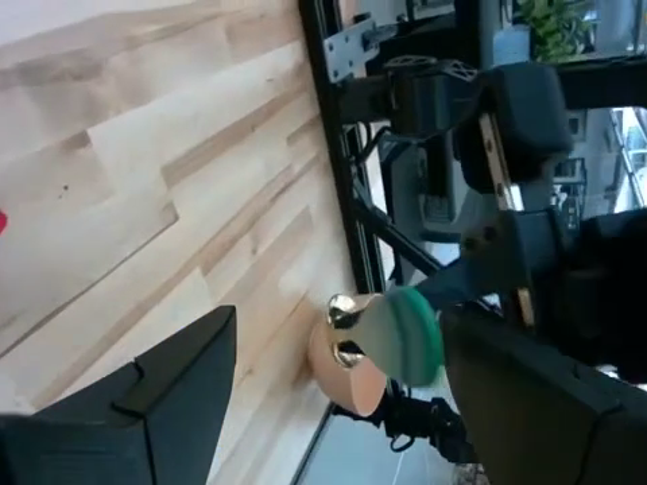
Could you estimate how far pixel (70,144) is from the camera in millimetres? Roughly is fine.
253

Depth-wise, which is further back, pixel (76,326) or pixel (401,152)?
pixel (401,152)

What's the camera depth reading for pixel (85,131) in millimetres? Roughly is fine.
262

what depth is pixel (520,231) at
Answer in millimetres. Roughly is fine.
167

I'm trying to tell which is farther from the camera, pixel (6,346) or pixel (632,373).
pixel (6,346)

